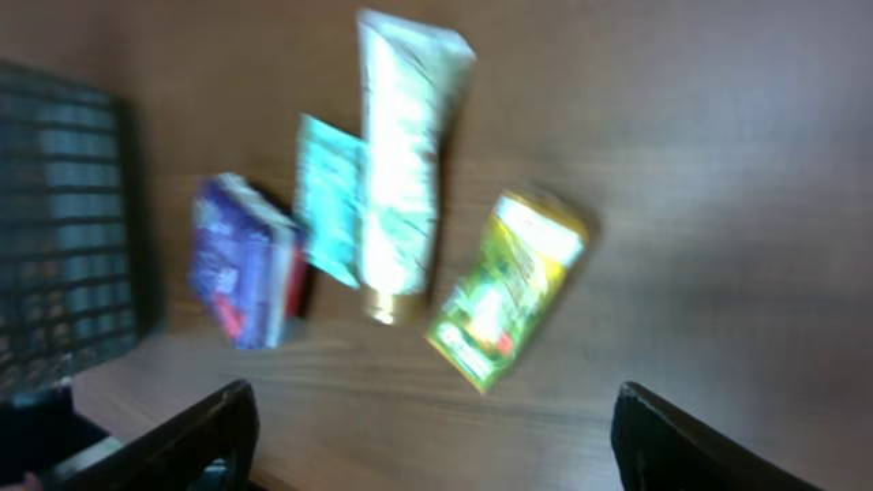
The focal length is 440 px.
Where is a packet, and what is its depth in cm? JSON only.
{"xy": [535, 237], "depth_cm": 26.9}
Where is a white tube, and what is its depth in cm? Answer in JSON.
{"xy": [416, 55], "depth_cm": 29.7}
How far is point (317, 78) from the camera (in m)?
0.408
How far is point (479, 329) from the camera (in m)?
0.297
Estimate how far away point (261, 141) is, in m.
0.459
